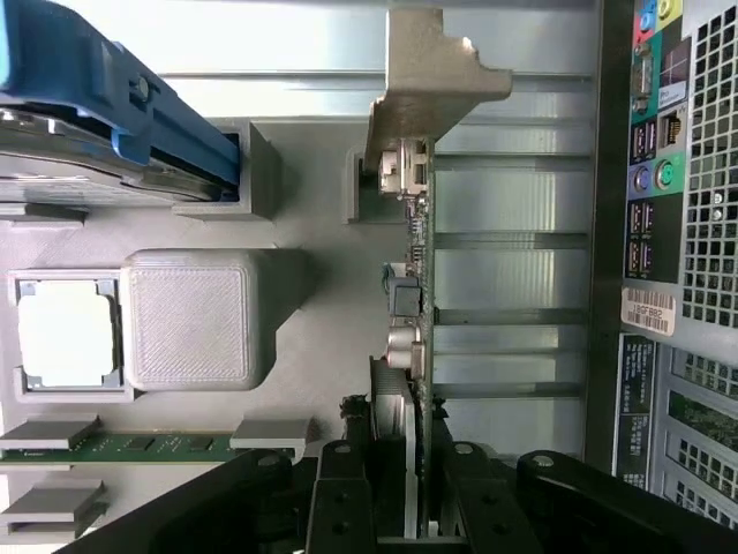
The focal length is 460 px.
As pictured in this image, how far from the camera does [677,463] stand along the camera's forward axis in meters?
0.212

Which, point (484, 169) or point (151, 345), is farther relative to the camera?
point (484, 169)

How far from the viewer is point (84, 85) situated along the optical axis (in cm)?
7.9

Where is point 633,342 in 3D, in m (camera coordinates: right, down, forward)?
(0.132, 0.030, 0.223)

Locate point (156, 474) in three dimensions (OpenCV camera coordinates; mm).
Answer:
(-111, 101, 236)

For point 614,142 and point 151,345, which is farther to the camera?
point 614,142

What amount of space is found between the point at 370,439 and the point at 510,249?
146 mm

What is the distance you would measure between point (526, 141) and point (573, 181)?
0.104ft

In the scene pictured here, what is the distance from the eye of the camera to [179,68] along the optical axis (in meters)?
0.226

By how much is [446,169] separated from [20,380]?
23.3 centimetres

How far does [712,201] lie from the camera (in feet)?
0.542

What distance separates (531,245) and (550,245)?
1.0 cm

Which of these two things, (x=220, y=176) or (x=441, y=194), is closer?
(x=220, y=176)

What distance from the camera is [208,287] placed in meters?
0.088

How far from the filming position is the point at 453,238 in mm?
234

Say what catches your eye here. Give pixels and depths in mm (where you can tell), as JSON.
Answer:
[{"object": "gpu", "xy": [421, 277]}, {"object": "processor chip", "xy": [67, 334], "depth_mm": 213}]

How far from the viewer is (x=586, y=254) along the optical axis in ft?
0.753

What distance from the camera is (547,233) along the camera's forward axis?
23.3 centimetres
